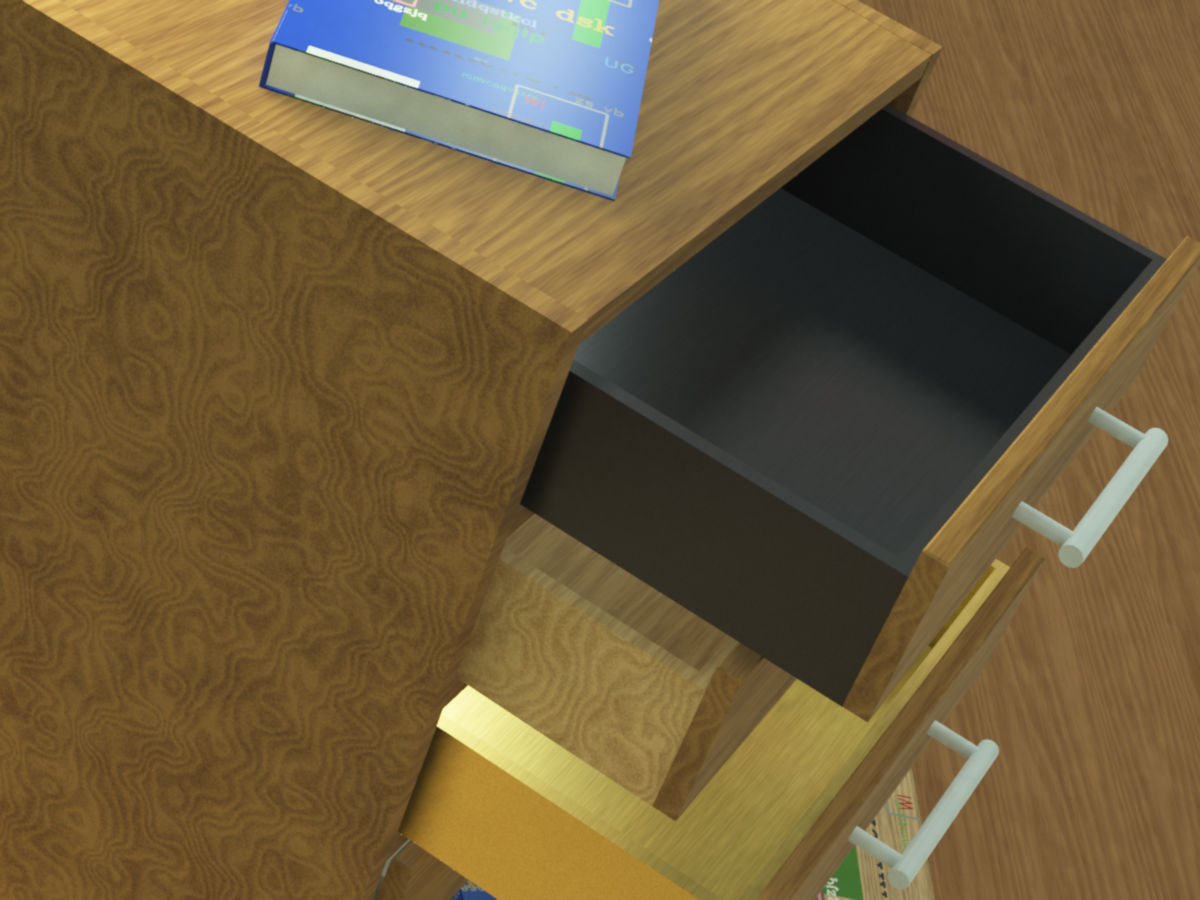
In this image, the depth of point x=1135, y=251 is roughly 1.18m.
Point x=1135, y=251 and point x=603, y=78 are 0.31m apart.
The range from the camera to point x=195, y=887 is 1.17m.
